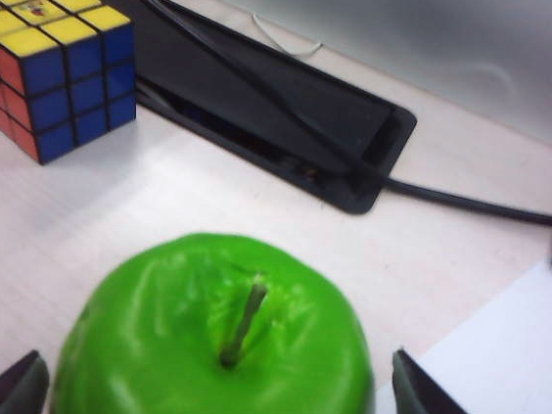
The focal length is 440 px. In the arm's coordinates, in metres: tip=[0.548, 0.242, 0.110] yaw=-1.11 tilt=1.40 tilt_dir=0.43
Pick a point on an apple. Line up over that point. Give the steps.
Apple: at (215, 336)
Spot straight below the gripper: (218, 355)
Offset right in the image ≈ -0.002 m
Offset up in the image ≈ 0.003 m
Image right, in the arm's axes = (cos(yaw), sin(yaw)) = (cos(-1.11), sin(-1.11)) = (0.445, -0.896)
Image up, in the arm's axes = (-sin(yaw), cos(yaw)) = (0.896, 0.445)
Move = offset right · image right + offset up · image up = -0.002 · (0.445, -0.896) + 0.003 · (0.896, 0.445) = (0.002, 0.003) m
Target = tip + move = (0.548, 0.242) + (0.002, 0.003) = (0.550, 0.245) m
Distance to move = √(0.002² + 0.003²) = 0.004 m
Lined up before moving (within 0.02 m)? 0.004 < 0.02, so yes
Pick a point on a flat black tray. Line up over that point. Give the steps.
Flat black tray: at (275, 120)
Spot straight below the gripper: (218, 355)
Offset right in the image ≈ 0.021 m
Offset up in the image ≈ 0.166 m
Image right, in the arm's axes = (cos(yaw), sin(yaw)) = (cos(-1.11), sin(-1.11)) = (0.445, -0.896)
Image up, in the arm's axes = (-sin(yaw), cos(yaw)) = (0.896, 0.445)
Move = offset right · image right + offset up · image up = 0.021 · (0.445, -0.896) + 0.166 · (0.896, 0.445) = (0.158, 0.055) m
Target = tip + move = (0.548, 0.242) + (0.158, 0.055) = (0.706, 0.297) m
Distance to move = √(0.158² + 0.055²) = 0.167 m
Lined up before moving (within 0.02 m)? 0.167 ≥ 0.02, so no
